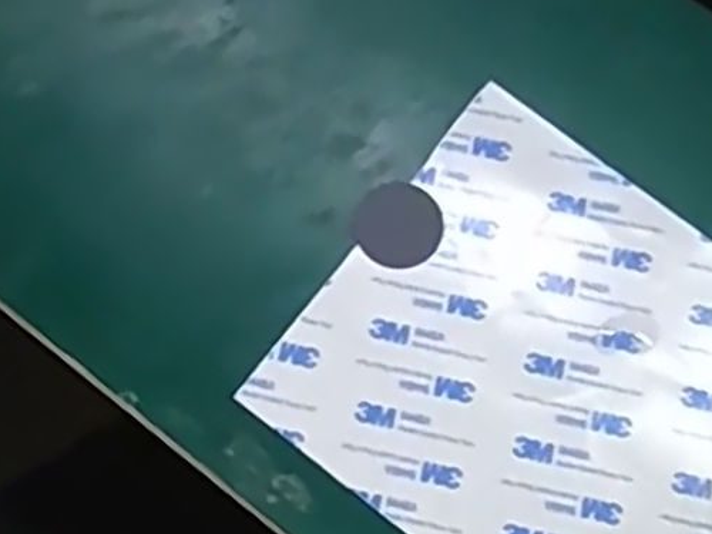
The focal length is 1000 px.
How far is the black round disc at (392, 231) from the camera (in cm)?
33.2
